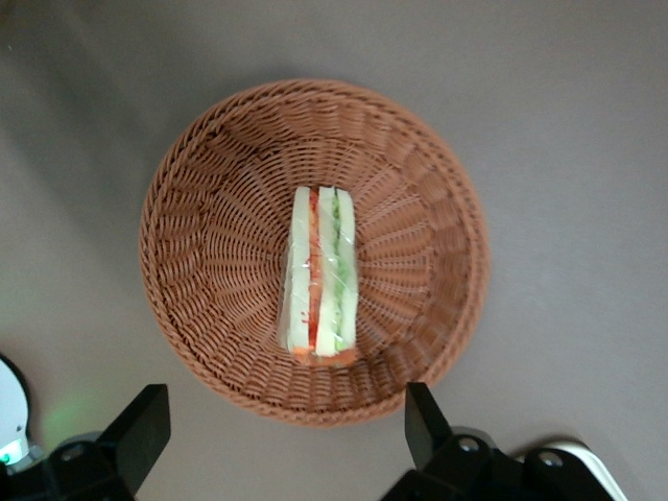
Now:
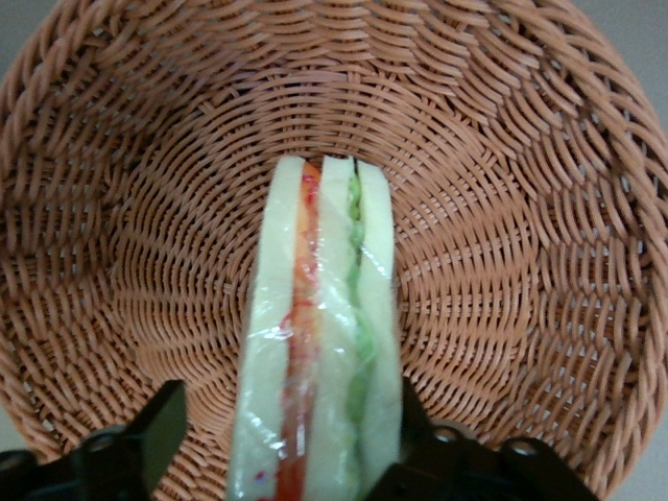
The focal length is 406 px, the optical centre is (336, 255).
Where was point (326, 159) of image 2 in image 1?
[320, 188]
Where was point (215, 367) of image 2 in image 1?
[262, 300]
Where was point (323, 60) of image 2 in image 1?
[317, 136]
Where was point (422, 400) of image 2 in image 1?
[374, 315]
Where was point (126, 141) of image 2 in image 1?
[214, 178]
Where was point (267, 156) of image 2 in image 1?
[289, 185]
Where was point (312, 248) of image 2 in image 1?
[316, 231]
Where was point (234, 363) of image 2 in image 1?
[272, 297]
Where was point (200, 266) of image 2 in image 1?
[254, 245]
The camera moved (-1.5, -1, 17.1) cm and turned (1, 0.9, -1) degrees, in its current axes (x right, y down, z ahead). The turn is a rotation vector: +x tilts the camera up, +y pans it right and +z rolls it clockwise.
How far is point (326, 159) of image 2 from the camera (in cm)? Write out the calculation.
Match in image 1: (320, 188)
Lens distortion: small
Corrected for the turn = (320, 188) rotated by (-1, -0.9, 1) degrees = (315, 195)
Shift in y = 195 - 159 = 36 px
Pixels from centre = 195 - 255 = -60 px
Depth = (focal length × move down - pixels from centre × move ahead) / shift = (406 × (-1) - (-60) × 17.1) / 36 = (-406 - (-1026)) / 36 = 620 / 36 = 17.2 cm
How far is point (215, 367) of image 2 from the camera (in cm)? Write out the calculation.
Match in image 1: (262, 300)
Lens distortion: small
Corrected for the turn = (262, 300) rotated by (-1, -0.9, 1) degrees = (254, 306)
Shift in y = 306 - 367 = -61 px
Pixels from centre = 306 - 255 = 51 px
Depth = (focal length × move down - pixels from centre × move ahead) / shift = (406 × (-1) - 51 × 17.1) / (-61) = (-406 - 872.1) / (-61) = -1278.1 / (-61) = 21.0 cm
